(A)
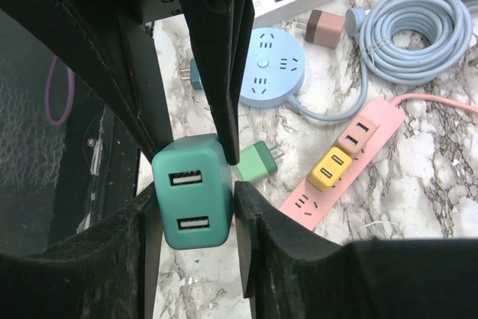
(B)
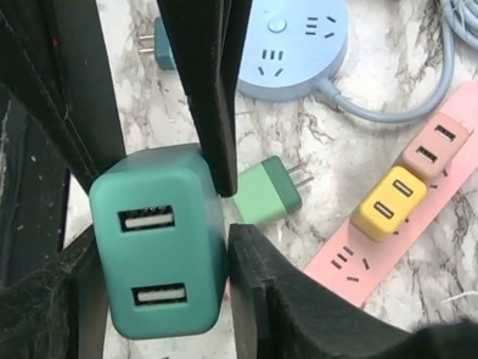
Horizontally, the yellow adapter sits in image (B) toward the right.
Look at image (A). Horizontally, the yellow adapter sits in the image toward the right.
